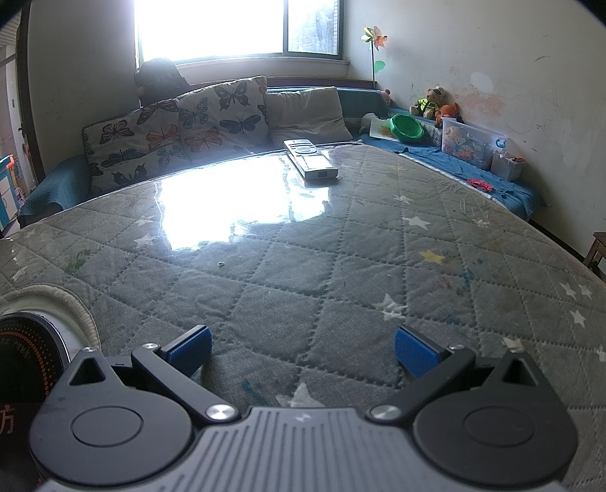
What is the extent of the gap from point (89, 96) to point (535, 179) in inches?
113.90

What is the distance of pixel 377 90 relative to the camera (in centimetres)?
207.0

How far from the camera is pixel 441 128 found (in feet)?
5.480

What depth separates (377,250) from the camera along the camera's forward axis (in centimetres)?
24.3

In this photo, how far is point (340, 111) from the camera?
5.867 feet

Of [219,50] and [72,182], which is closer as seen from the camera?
[72,182]

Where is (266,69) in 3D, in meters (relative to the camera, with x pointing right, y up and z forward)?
(-0.328, 1.720, 2.070)

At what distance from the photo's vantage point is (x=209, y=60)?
5.987ft

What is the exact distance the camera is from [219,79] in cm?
193.2

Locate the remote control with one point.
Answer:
(310, 158)

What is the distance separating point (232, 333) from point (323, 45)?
3148 millimetres

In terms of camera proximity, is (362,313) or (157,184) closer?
(362,313)

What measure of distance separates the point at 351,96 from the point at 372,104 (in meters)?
0.221

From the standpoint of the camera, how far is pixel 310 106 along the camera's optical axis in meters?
1.702

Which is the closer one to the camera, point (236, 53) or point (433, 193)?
point (433, 193)

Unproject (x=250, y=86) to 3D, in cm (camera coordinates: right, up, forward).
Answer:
(-32.5, 110.3, 149.3)

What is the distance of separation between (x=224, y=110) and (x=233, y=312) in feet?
5.427

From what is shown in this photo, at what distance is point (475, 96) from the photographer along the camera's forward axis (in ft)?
4.839
